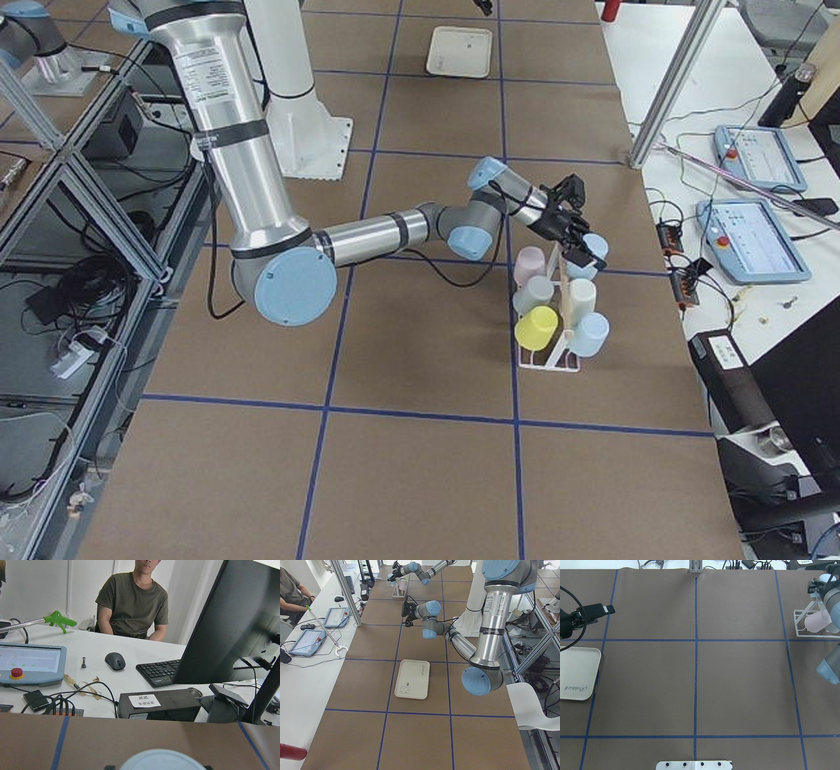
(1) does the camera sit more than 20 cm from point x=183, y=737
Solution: yes
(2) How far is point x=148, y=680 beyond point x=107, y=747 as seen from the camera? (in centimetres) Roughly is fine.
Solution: Around 39 cm, I think.
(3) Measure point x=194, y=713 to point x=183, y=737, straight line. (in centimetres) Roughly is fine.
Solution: Around 18 cm, point to point.
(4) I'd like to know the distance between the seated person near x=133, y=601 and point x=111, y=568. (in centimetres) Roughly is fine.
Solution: Somewhere around 87 cm.
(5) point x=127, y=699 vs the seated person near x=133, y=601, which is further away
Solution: Farther: the seated person near x=133, y=601
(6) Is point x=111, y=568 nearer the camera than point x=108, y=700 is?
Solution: no
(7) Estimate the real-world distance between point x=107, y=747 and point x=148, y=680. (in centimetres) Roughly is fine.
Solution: ~41 cm
